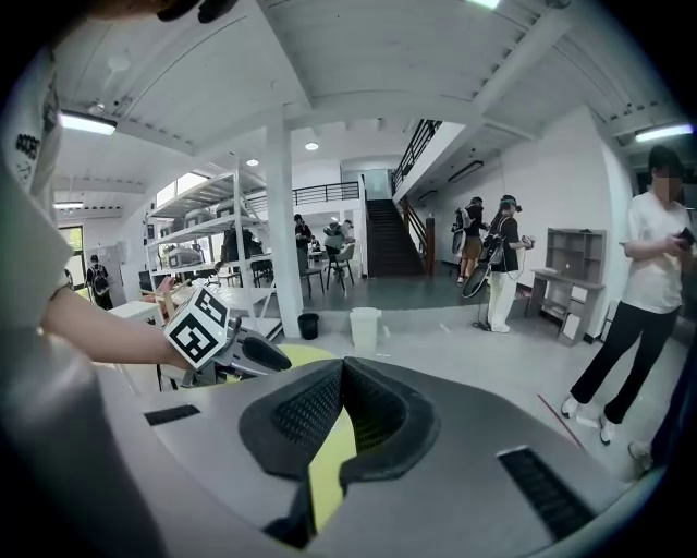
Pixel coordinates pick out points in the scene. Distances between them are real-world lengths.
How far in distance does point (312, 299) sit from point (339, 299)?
1.446 ft

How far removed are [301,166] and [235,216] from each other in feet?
20.538

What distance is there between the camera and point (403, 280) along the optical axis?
3.314 metres

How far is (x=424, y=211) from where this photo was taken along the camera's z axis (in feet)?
17.316

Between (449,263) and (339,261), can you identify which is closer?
(339,261)

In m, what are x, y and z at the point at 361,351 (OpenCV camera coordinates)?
(0.142, 0.830, 1.689)

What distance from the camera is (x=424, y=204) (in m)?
5.219

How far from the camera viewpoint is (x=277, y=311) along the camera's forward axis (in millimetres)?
2331

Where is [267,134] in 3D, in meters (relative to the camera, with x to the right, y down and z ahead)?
(-0.969, -1.694, 1.500)

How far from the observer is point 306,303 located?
7.754 ft

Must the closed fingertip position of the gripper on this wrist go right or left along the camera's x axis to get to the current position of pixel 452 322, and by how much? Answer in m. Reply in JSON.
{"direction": "right", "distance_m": 1.389}

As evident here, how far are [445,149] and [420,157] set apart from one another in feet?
3.827

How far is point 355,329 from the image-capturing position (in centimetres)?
168.3

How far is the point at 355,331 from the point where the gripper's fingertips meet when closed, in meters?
1.677

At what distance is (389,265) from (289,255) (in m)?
2.739

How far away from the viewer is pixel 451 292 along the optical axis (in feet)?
7.873

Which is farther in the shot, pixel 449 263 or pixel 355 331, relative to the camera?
pixel 449 263

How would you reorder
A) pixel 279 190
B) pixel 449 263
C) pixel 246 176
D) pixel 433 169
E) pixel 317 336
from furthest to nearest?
pixel 449 263 → pixel 433 169 → pixel 317 336 → pixel 279 190 → pixel 246 176

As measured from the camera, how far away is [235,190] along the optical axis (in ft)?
3.949

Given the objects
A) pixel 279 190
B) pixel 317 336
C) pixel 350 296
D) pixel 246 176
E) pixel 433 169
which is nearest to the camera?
pixel 246 176

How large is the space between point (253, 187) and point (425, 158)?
342.7 cm

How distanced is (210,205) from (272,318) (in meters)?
1.867

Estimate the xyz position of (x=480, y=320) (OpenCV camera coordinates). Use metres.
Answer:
(1.826, 0.629, 1.856)

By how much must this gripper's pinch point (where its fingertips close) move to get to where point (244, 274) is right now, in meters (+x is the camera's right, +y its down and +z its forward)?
(-0.941, -0.063, 1.257)

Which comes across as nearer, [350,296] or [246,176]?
[246,176]

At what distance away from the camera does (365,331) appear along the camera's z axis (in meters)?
1.665

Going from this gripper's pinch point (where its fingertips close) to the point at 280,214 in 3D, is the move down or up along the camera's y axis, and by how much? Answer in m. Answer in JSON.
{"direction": "up", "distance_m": 0.728}
